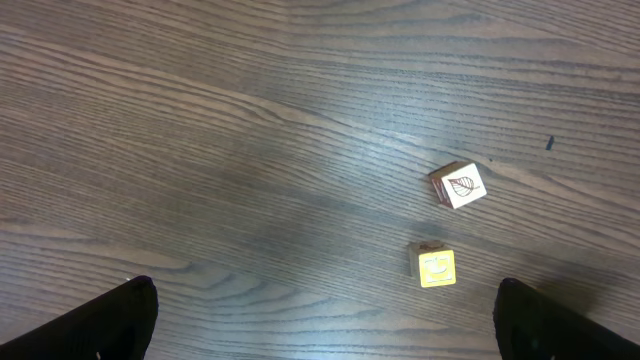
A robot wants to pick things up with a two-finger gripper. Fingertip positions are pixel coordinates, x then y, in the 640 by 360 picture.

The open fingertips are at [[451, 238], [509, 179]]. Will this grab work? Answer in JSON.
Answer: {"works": false, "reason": "misses"}

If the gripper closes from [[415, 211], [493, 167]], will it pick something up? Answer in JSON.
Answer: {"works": true}

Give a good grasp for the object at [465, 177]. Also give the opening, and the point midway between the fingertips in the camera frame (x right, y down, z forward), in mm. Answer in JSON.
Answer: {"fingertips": [[424, 214], [480, 152]], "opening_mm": 74, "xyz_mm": [118, 3, 291]}

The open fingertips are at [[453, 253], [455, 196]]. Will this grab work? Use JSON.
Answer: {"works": false, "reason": "finger_hits_object"}

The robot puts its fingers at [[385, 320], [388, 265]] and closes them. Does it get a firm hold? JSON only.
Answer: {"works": false, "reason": "misses"}

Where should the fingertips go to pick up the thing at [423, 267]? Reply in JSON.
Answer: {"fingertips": [[399, 262], [455, 257]]}

